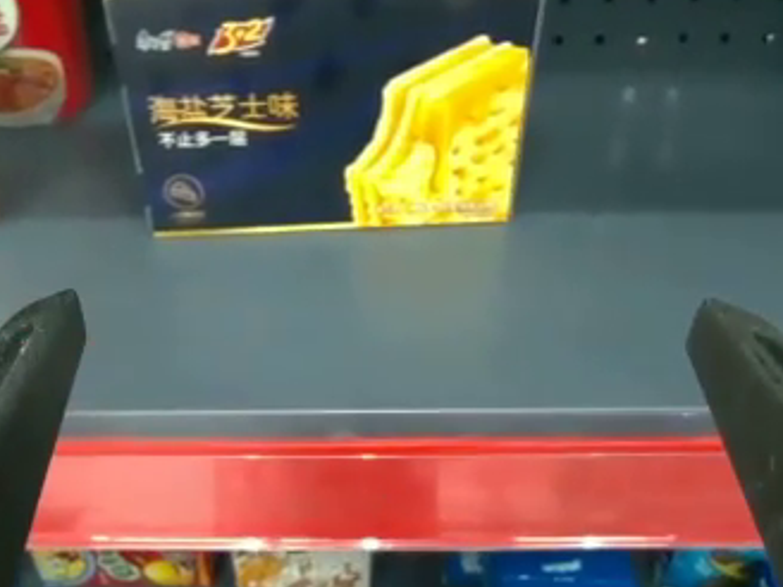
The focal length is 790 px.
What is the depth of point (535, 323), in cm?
28.8
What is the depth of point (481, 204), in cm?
32.6
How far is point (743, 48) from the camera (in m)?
0.442
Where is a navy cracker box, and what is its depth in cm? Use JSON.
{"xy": [328, 77], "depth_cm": 28.4}
